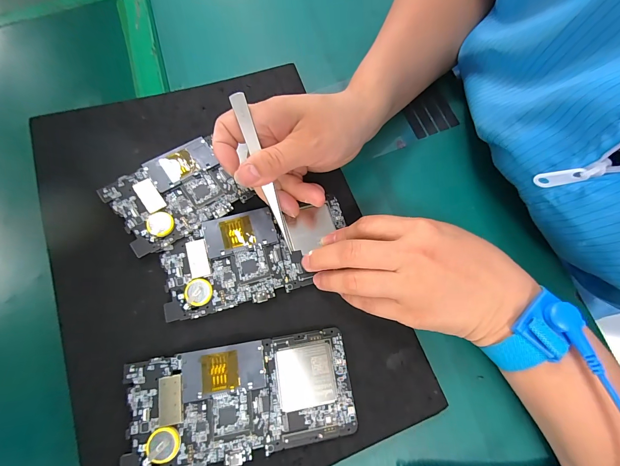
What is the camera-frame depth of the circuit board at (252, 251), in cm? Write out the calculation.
Opposite edges: (163, 270), (345, 226)
Actual span across the line of sight ≈ 15.6 cm
Apparent span = sqrt((345 - 163)^2 + (270 - 226)^2) = 187 px
Focal length ≈ 300 px
Depth = focal length * actual span / apparent span = 300 * 15.6 / 187 = 25.0 cm
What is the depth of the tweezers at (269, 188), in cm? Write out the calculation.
Opposite edges: (237, 92), (291, 251)
Actual span across the line of sight ≈ 12.9 cm
Apparent span = sqrt((291 - 237)^2 + (251 - 92)^2) = 168 px
Depth = focal length * actual span / apparent span = 300 * 12.9 / 168 = 23.0 cm
